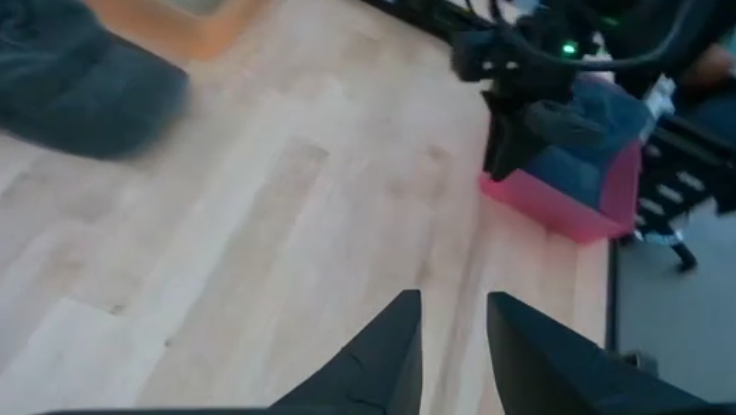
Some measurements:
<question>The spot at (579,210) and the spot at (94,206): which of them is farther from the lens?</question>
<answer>the spot at (579,210)</answer>
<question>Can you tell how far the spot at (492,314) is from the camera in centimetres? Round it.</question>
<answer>10cm</answer>
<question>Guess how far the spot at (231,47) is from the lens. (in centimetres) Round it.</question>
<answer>58cm</answer>
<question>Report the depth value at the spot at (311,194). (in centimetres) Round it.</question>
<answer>50cm</answer>
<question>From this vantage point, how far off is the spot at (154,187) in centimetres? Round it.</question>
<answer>46cm</answer>
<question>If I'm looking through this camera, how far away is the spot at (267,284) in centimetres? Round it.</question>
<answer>44cm</answer>
